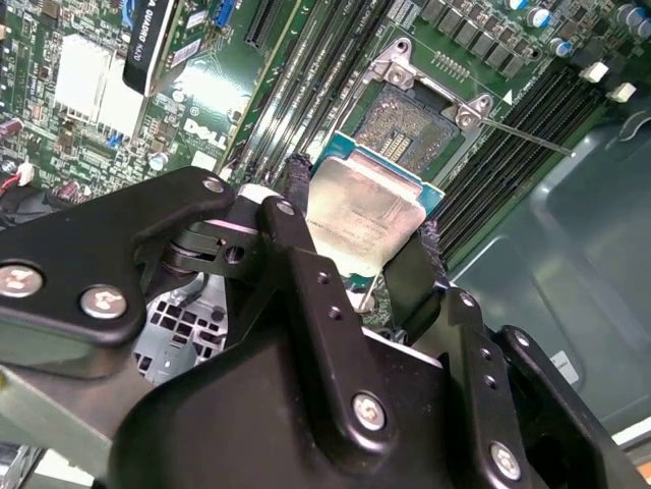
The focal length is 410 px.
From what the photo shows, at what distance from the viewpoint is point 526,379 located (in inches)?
4.03

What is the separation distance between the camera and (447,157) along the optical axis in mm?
240

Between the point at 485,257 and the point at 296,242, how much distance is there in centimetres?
20.5

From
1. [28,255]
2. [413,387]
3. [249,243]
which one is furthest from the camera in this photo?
[249,243]

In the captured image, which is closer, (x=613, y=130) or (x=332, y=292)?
(x=332, y=292)

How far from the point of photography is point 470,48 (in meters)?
0.204

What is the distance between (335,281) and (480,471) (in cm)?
4.3

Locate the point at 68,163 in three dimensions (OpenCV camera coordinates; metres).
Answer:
(-0.162, -0.050, 0.253)

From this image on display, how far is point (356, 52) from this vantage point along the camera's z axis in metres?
0.207

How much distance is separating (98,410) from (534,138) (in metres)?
0.244

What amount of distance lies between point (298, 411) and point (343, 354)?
12 mm

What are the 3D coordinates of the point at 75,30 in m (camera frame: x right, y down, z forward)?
(-0.129, -0.111, 0.208)

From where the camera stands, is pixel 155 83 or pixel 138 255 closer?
pixel 138 255

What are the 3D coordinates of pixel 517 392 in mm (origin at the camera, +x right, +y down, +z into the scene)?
(50, 39, 104)

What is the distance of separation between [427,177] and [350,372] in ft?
0.658

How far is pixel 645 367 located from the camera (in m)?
0.153

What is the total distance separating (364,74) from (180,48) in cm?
9.7

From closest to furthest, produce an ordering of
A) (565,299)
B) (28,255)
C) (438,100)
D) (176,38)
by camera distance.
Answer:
(28,255) → (176,38) → (565,299) → (438,100)

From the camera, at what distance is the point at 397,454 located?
66mm

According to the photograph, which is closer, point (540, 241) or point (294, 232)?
point (294, 232)

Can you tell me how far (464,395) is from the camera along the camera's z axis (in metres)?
0.078

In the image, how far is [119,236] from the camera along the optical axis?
0.074 m

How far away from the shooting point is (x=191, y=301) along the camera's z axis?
1.082 feet
